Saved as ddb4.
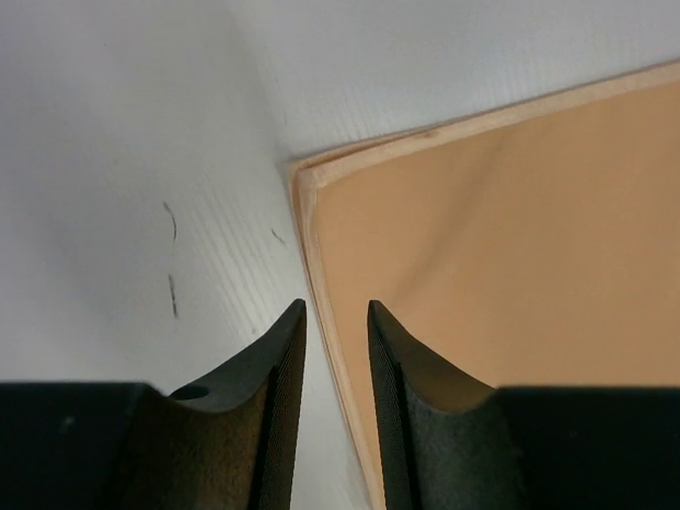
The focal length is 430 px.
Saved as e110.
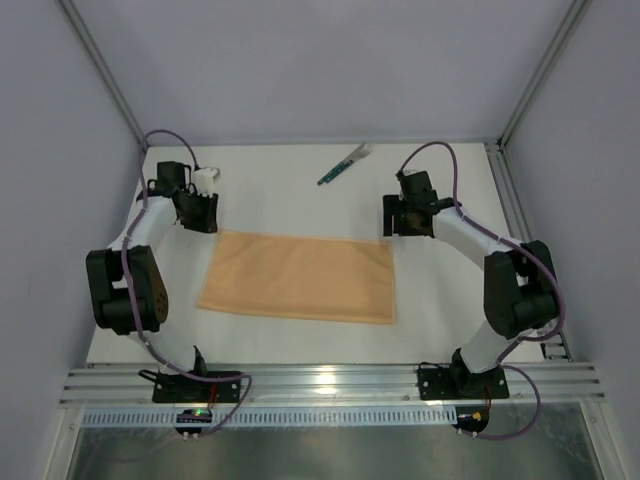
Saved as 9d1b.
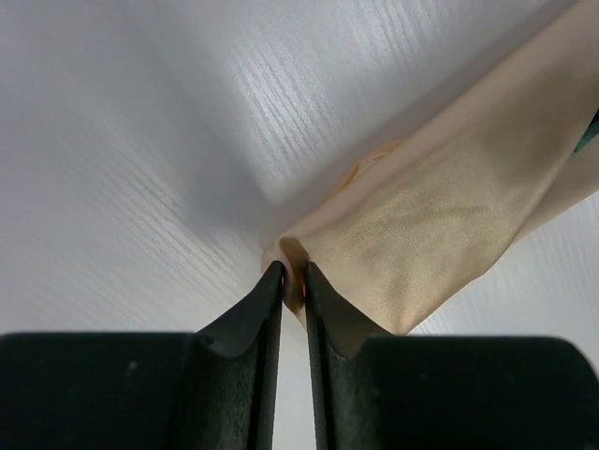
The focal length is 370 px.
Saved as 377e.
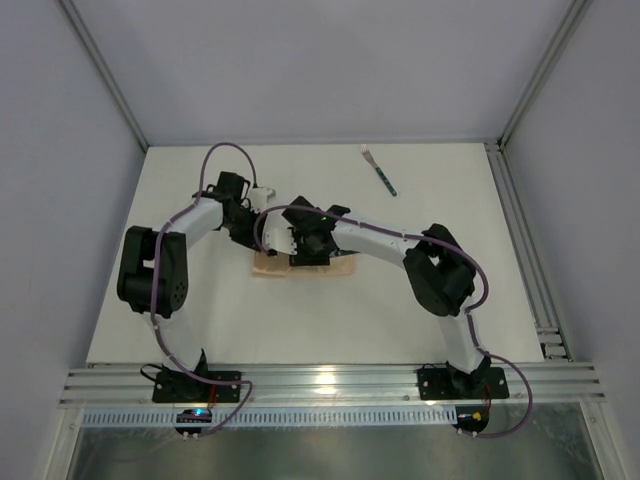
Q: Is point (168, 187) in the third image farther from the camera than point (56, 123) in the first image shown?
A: no
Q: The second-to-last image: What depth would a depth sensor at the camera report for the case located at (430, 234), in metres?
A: 0.160 m
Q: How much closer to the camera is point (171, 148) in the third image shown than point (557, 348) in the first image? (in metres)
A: 0.110 m
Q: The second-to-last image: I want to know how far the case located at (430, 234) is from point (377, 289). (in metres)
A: 0.034 m
